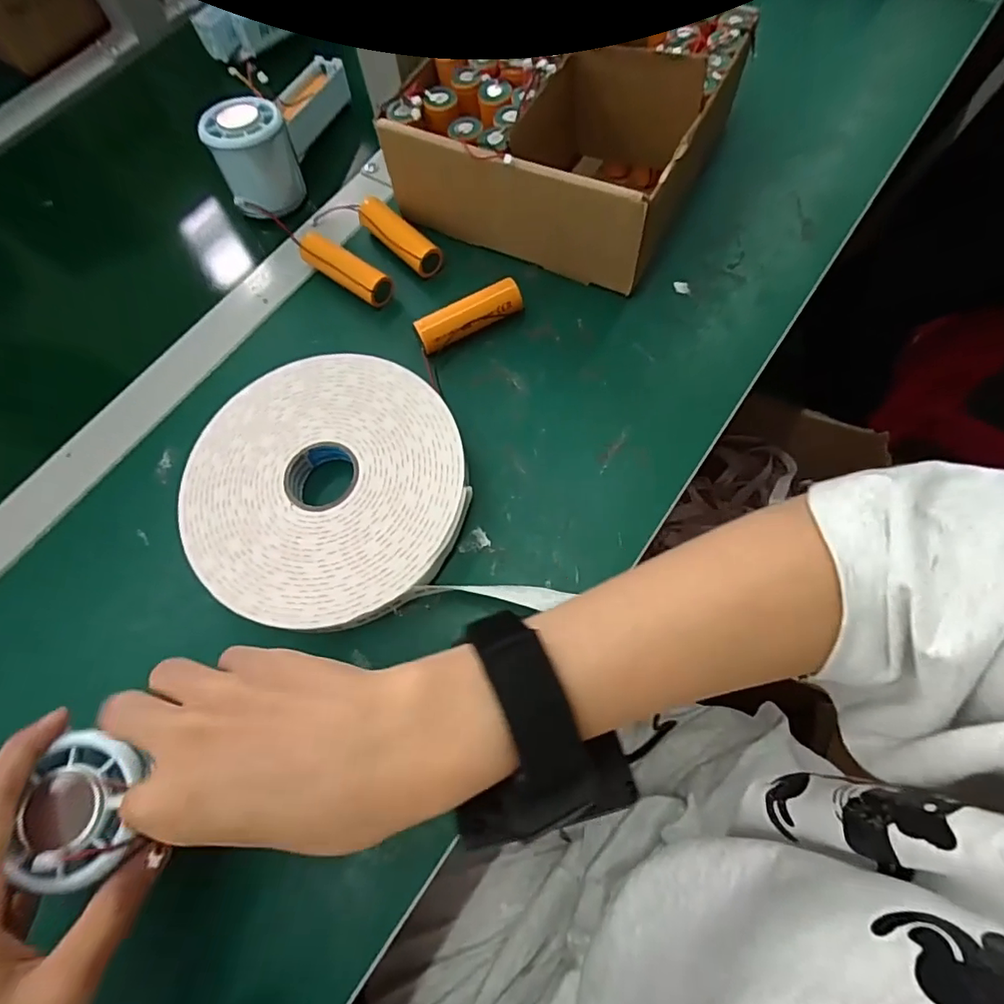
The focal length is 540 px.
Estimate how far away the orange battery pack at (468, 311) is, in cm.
35.5
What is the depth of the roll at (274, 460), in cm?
31.7
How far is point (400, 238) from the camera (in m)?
0.38
